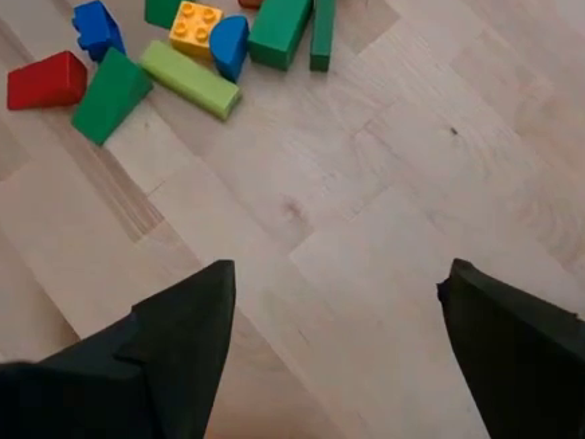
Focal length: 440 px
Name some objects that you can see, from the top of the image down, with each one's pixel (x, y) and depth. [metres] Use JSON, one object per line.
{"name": "orange toy brick", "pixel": [192, 27], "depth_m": 0.312}
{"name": "blue toy brick", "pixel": [98, 31], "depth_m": 0.308}
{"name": "blue toy brick", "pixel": [228, 40], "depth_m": 0.303}
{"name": "green rectangular block", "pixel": [175, 70], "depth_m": 0.311}
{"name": "red wooden block", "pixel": [59, 79], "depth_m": 0.304}
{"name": "green rectangular block", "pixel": [117, 86], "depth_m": 0.308}

